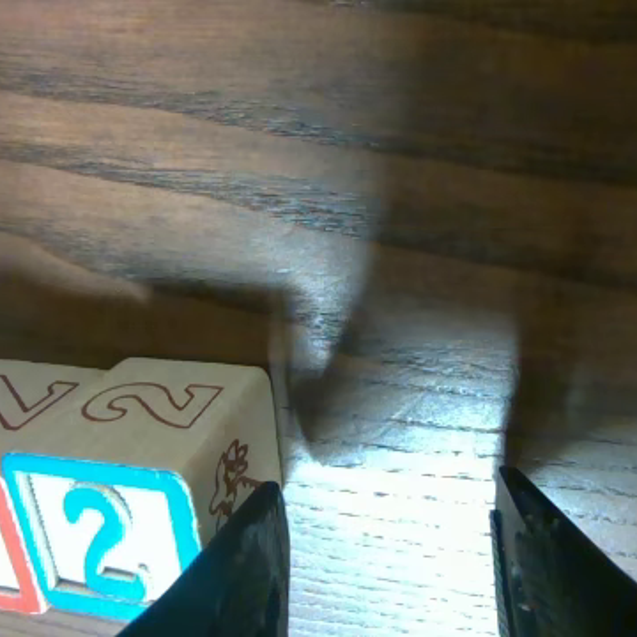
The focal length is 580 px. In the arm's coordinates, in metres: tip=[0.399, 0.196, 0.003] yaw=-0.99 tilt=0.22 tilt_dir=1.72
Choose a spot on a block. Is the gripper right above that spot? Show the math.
Block: pixel (130, 478)
Spot straight below the gripper: (386, 486)
Gap right in the image ≈ -0.030 m
Gap up in the image ≈ 0.018 m
Image right, in the arm's axes = (cos(yaw), sin(yaw)) = (cos(-0.99), sin(-0.99)) = (0.549, -0.836)
Image up, in the arm's axes = (-sin(yaw), cos(yaw)) = (0.836, 0.549)
Move = gap right × image right + gap up × image up = -0.030 × (0.549, -0.836) + 0.018 × (0.836, 0.549) = (-0.001, 0.035) m
Goal = tip + move = (0.399, 0.196) + (-0.001, 0.035) = (0.398, 0.231) m
Distance to move = √((-0.001)² + 0.035²) = 0.035 m
Lined up (within 0.02 m)? 0.035 ≥ 0.02, so no
